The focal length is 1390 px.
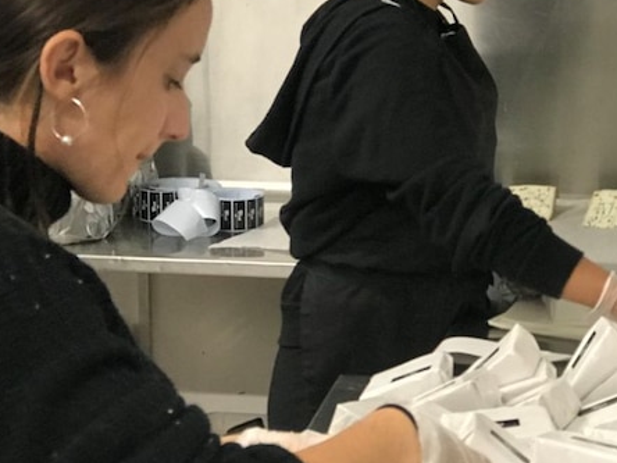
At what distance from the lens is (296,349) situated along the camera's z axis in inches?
69.4

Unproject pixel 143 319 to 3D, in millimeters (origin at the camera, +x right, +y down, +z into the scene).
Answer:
(-322, 171, 2727)

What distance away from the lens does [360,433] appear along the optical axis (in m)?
0.94

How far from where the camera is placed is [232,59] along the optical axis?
2638mm

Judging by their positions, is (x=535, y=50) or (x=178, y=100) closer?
(x=178, y=100)

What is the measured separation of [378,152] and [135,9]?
0.73 meters

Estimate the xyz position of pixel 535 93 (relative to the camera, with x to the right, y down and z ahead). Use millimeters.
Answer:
(418, -253, 2559)

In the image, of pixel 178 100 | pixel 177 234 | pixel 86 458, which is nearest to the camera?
pixel 86 458

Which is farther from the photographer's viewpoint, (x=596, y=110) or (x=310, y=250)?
(x=596, y=110)

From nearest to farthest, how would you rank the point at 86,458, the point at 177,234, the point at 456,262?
the point at 86,458, the point at 456,262, the point at 177,234

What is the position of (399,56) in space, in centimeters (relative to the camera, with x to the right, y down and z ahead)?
(10, -20, 158)

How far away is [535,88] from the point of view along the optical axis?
8.39ft

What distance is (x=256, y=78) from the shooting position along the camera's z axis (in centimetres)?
264

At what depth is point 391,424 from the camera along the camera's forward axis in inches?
37.7

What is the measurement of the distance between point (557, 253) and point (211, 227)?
0.97 metres

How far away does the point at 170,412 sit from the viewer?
815 millimetres

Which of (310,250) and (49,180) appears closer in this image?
(49,180)

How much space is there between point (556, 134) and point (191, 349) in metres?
0.82

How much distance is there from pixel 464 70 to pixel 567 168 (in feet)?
2.89

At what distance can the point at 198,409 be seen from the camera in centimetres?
84

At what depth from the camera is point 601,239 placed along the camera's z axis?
7.51 feet

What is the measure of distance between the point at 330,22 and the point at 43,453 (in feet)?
3.16

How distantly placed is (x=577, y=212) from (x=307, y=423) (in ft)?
3.16
